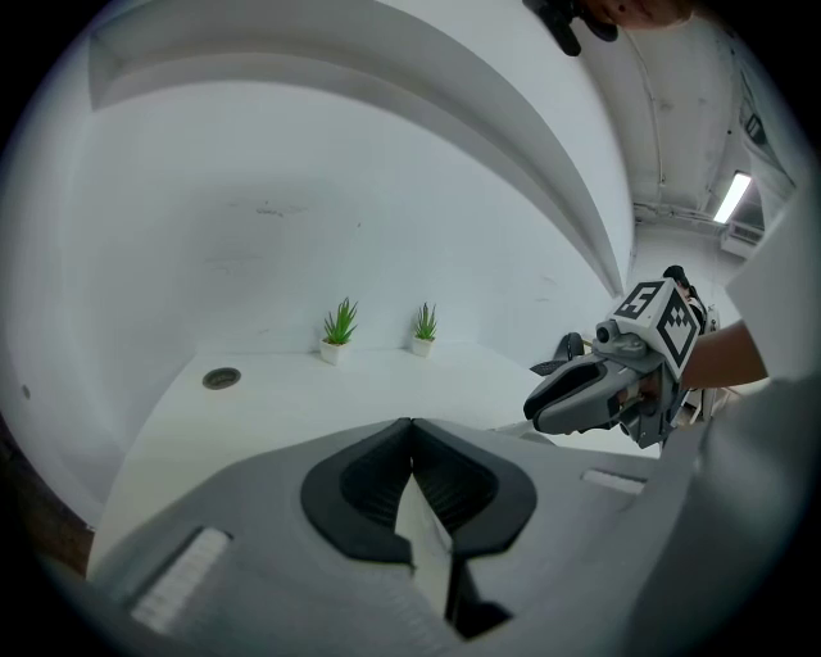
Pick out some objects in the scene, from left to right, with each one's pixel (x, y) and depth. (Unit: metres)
1. potted green plant: [335, 347], 0.364 m
2. potted green plant: [425, 326], 0.498 m

